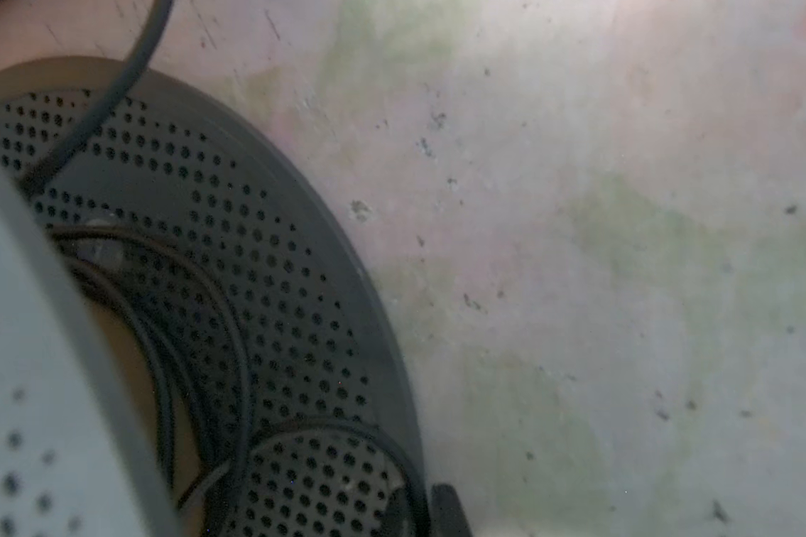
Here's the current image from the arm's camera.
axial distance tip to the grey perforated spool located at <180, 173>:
0.049 m.
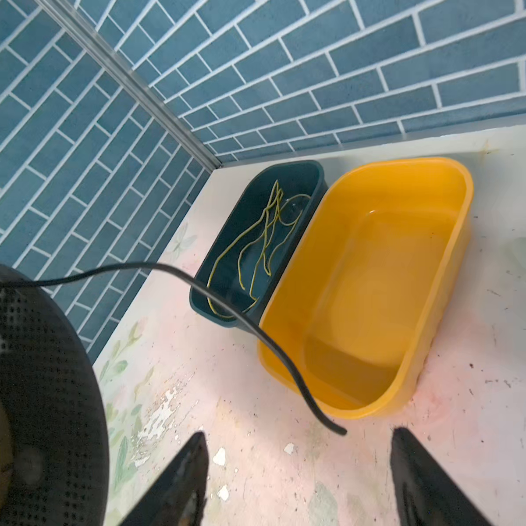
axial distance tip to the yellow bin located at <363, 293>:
0.232 m.
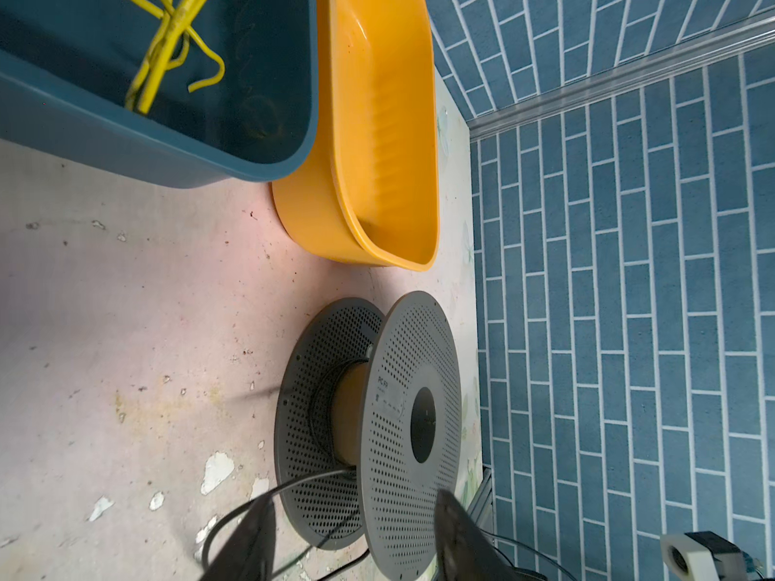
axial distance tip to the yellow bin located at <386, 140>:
0.308 m.
